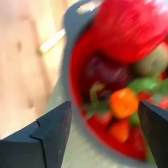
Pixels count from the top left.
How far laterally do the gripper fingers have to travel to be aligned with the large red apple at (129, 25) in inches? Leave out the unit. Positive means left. -0.8
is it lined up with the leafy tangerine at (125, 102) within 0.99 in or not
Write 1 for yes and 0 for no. 0
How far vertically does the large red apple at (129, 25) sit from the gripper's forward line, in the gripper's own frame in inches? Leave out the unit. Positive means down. -2.2
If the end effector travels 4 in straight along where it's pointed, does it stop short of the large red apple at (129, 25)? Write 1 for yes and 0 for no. 0
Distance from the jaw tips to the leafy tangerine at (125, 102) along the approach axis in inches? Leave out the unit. 2.3
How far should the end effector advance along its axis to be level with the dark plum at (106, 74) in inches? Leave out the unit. 2.8
